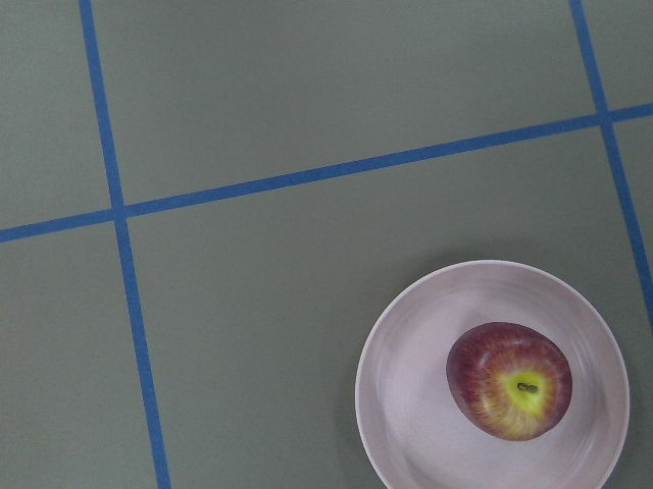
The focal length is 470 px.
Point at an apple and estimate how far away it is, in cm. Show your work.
Position in the image: (508, 374)
Opposite edges: (483, 429), (533, 330)
Apparent span = √((533 - 483)² + (429 - 330)²) = 111 px
Actual span ≈ 7.2 cm
Depth = focal length × actual span / apparent span = 470 × 7.2 / 111 = 30.5 cm
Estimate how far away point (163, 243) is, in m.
0.38
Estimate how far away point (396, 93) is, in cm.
39.0
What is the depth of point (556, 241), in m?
0.38
